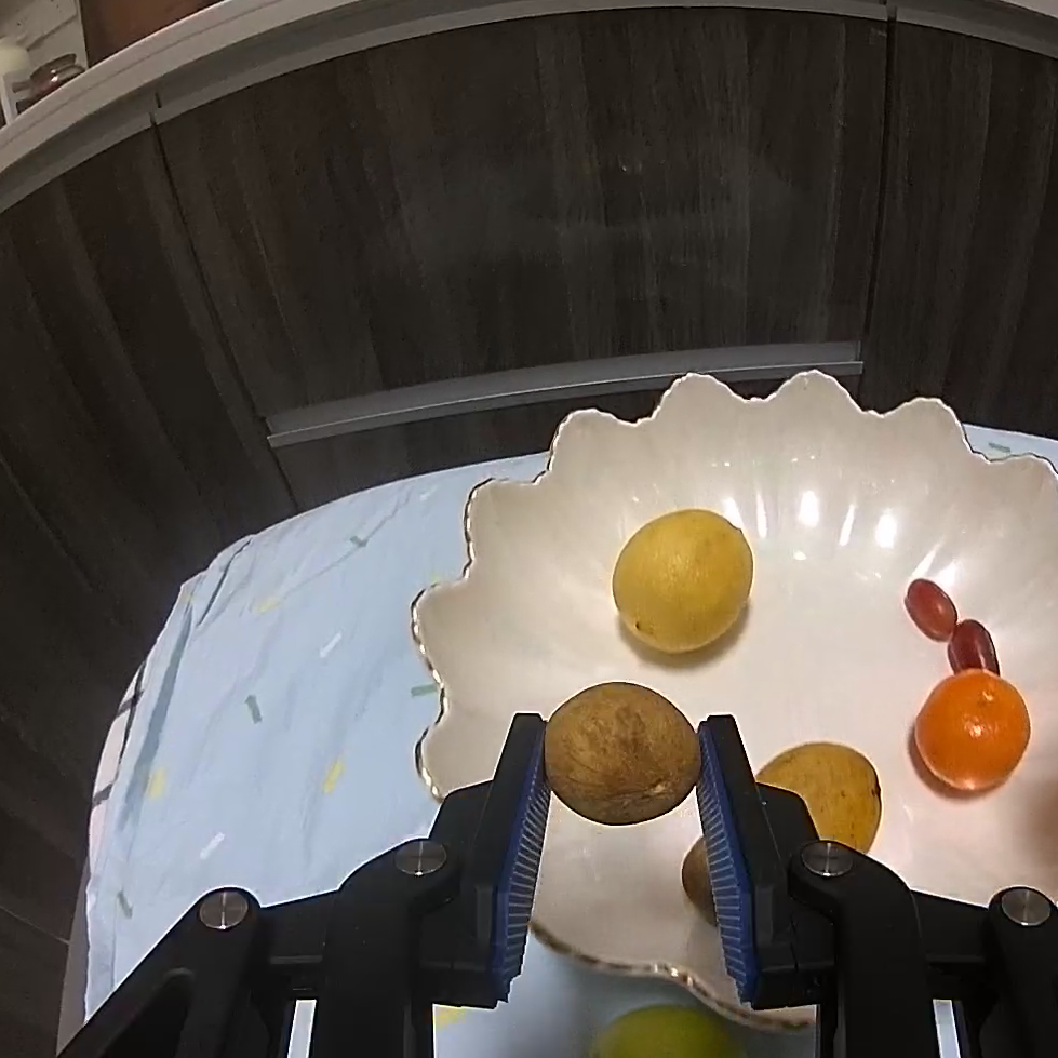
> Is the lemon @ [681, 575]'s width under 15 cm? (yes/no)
Yes.
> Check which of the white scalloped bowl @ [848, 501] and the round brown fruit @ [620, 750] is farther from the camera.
The white scalloped bowl is further away.
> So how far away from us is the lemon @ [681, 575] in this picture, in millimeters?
250 mm, roughly.
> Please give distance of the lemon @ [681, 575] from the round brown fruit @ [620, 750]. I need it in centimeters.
approx 14.8 cm
